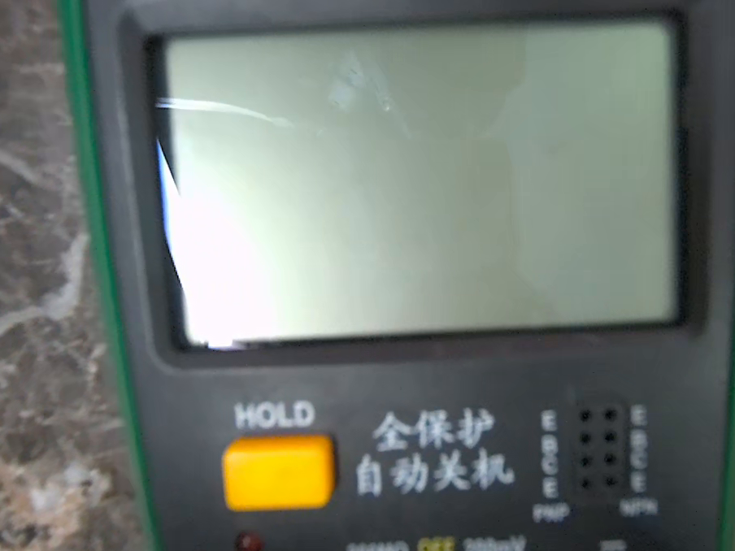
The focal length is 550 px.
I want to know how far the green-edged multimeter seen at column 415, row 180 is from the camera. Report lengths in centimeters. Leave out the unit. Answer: 6.0
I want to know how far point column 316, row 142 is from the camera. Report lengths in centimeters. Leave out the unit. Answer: 6.1
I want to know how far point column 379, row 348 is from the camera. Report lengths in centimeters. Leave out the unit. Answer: 6.2
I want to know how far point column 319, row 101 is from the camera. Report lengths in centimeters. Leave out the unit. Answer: 6.1
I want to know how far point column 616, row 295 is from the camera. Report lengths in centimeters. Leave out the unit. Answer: 5.8
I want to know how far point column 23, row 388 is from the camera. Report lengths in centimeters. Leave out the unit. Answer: 11.4
